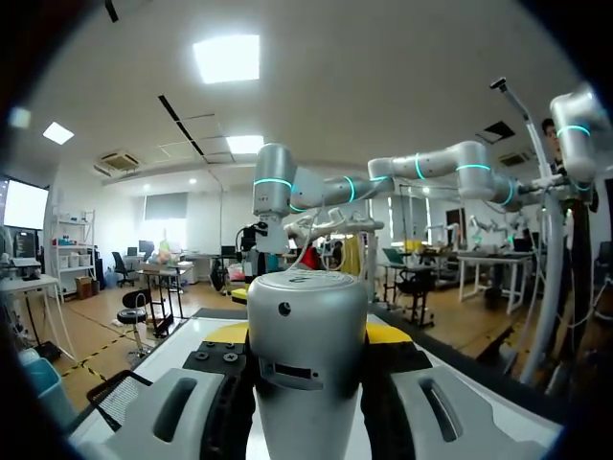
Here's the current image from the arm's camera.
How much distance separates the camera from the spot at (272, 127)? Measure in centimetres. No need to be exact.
approximately 258 cm

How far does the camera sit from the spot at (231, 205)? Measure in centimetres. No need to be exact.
approximately 451 cm

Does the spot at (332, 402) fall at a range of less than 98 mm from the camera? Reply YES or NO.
YES

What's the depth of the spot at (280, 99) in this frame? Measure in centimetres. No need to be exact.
approximately 194 cm

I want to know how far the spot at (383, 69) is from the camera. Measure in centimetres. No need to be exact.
approximately 138 cm

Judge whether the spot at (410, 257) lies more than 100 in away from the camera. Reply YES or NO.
YES

